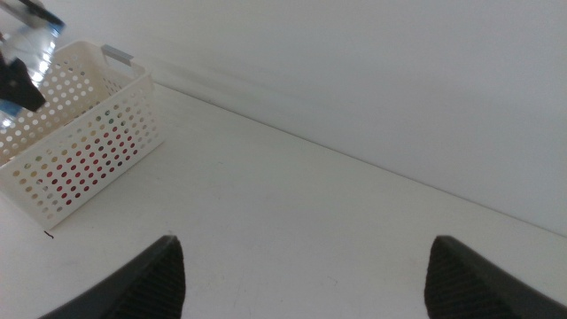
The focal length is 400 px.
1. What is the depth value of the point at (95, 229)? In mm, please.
About 579 millimeters from the camera.
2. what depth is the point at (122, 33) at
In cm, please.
The depth is 77.9 centimeters.
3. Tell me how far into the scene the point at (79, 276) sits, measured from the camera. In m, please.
I'd say 0.527 meters.
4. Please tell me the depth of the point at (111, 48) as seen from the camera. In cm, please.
It's roughly 64.8 centimeters from the lens.
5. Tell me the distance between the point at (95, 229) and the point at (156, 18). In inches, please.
Around 14.6 inches, point to point.
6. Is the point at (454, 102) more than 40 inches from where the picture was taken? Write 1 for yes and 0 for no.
0
